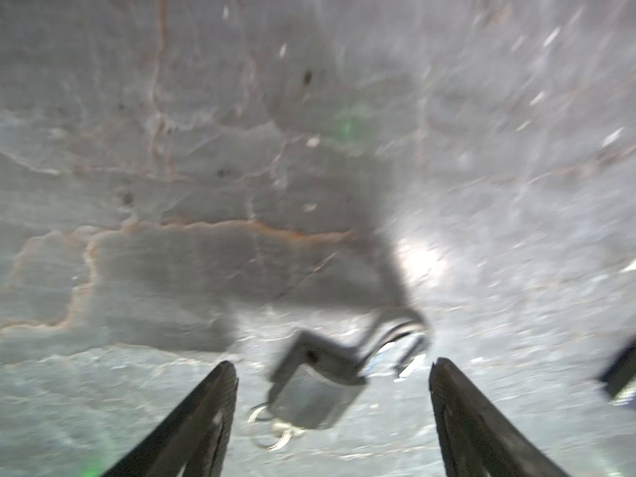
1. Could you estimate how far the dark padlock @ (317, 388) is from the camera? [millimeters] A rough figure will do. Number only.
119
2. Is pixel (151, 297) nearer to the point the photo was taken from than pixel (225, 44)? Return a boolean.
False
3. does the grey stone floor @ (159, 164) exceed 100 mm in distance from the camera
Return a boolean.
False
